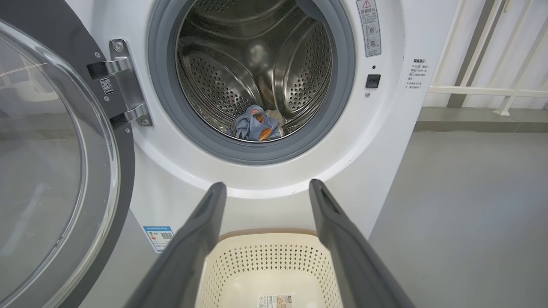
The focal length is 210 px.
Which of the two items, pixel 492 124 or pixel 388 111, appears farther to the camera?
pixel 492 124

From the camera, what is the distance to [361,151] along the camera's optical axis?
15.09 inches

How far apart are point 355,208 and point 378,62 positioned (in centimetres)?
30.9

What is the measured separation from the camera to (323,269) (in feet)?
1.470

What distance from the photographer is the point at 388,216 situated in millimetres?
660

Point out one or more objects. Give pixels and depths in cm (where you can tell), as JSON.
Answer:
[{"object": "steel hinge", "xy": [124, 92], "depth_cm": 29.7}, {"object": "large round washing machine door", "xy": [55, 163]}, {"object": "steel perforated drum", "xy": [299, 72], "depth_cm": 59.7}]

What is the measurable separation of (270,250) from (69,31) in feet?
1.642

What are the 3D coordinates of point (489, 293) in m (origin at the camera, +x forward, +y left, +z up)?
(0.450, -0.508, -0.336)

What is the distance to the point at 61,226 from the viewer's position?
219 millimetres

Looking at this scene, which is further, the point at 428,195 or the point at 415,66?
the point at 428,195

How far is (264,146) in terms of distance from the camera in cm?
42.2

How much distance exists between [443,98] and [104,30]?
1.718 meters

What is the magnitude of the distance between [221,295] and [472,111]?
67.49 inches

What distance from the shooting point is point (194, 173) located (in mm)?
412

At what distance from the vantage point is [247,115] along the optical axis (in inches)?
18.97

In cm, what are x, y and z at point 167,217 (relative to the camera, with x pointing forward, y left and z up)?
(45.6, 23.2, -15.0)

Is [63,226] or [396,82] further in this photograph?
[396,82]

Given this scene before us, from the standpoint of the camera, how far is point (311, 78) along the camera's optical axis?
59.3 centimetres
